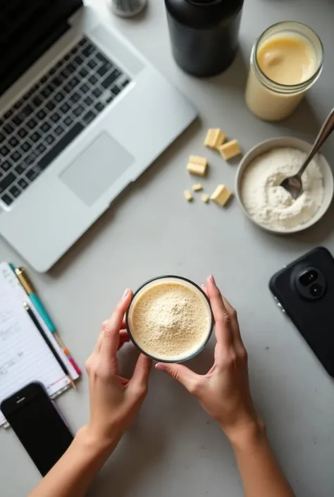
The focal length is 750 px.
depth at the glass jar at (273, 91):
846mm
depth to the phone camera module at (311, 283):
877mm
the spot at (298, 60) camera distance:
864mm
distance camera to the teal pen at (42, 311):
894mm
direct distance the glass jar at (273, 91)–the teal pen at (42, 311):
369mm
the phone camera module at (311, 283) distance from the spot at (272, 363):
105mm
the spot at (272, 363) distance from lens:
889mm
